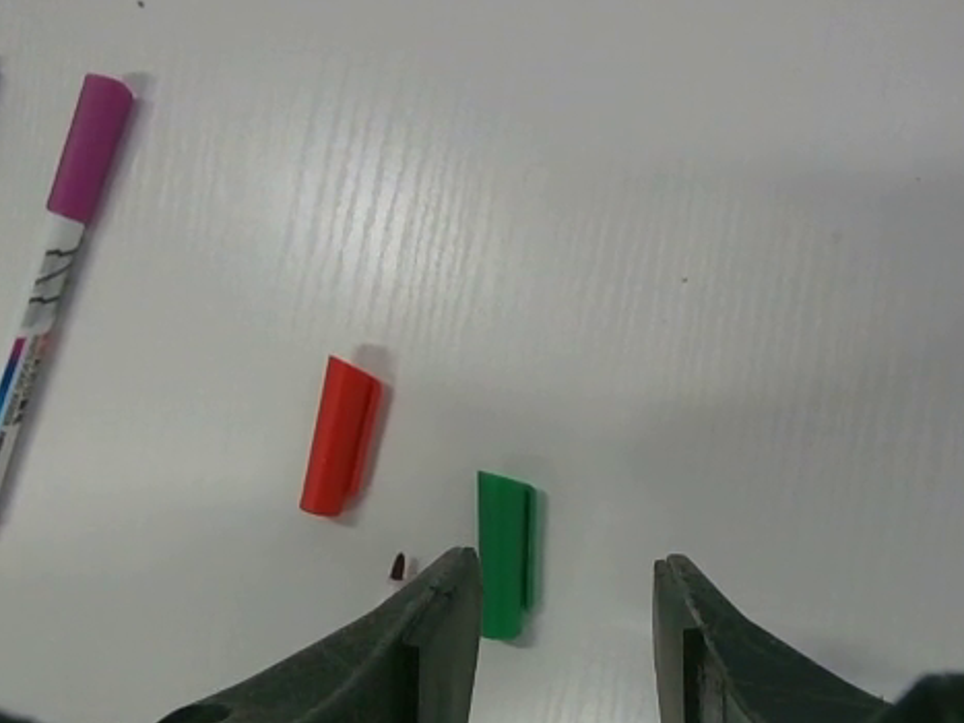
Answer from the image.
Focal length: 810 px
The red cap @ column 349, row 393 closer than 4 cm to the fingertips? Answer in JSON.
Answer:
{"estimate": false}
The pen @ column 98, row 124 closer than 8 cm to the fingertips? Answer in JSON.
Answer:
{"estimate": false}
